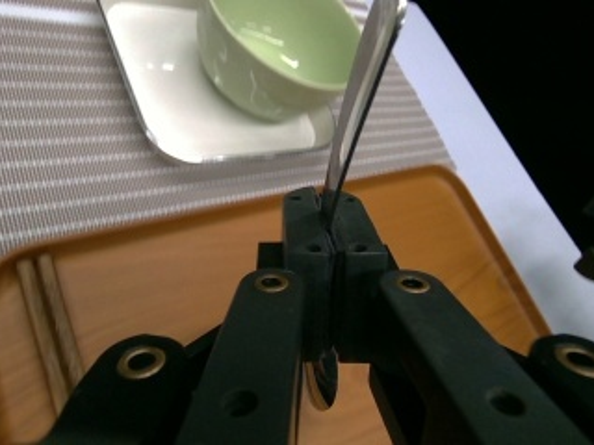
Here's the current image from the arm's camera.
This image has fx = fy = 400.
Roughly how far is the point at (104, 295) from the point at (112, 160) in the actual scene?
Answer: Close to 0.079 m.
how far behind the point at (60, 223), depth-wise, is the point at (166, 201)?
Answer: 0.034 m more distance.
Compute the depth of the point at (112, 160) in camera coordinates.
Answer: 0.226 m, roughly.
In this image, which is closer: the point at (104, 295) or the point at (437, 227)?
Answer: It's the point at (104, 295).
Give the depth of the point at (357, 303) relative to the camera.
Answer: About 0.085 m from the camera.
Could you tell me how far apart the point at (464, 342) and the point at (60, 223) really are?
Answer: 0.199 m or so.
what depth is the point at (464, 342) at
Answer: It's about 0.061 m away.
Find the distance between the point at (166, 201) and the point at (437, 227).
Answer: It's about 0.229 m.
